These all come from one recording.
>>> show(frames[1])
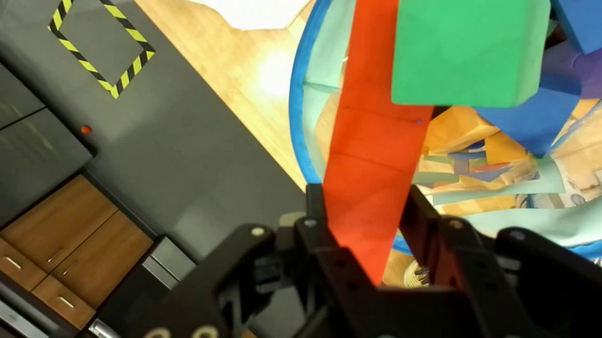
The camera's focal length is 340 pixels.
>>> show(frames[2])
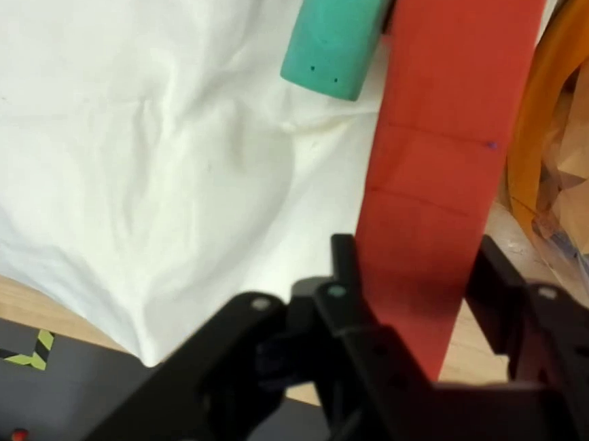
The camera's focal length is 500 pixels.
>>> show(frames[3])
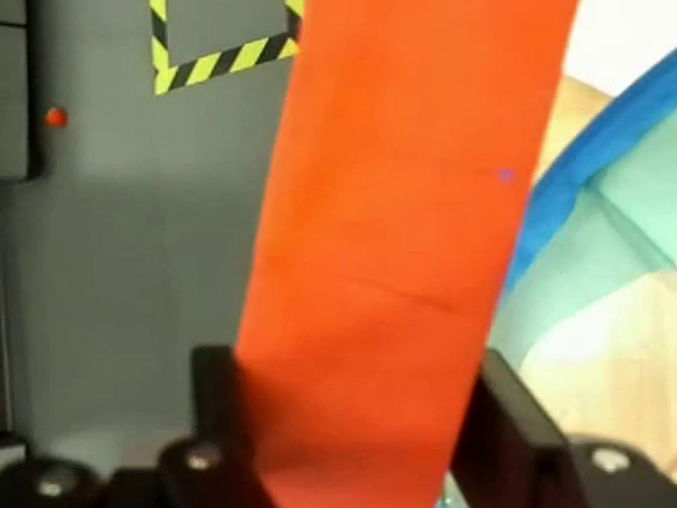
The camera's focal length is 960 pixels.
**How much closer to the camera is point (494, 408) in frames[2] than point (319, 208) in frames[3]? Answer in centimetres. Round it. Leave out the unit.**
6

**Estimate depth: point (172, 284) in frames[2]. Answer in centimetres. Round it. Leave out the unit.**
30

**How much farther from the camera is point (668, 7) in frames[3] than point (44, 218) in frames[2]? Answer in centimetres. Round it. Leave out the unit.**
20

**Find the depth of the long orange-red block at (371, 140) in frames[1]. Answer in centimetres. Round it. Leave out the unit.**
14

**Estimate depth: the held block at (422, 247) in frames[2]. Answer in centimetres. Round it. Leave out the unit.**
15

